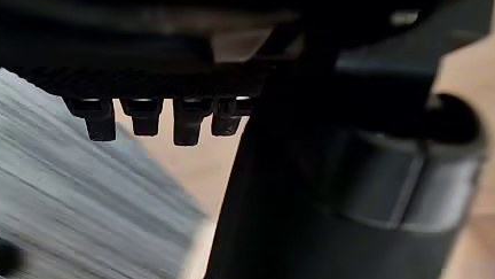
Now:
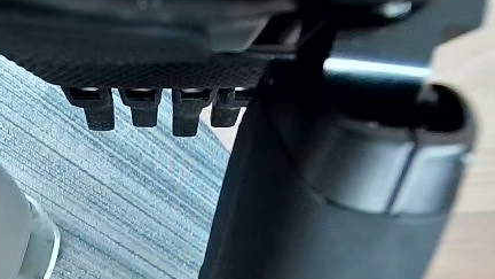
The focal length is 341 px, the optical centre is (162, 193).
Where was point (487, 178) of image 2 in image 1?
hidden
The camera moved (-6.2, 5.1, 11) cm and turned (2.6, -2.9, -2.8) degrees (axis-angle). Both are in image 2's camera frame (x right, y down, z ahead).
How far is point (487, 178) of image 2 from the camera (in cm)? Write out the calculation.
Match in image 1: hidden, so can't triangulate
Depth: about 32.9 cm
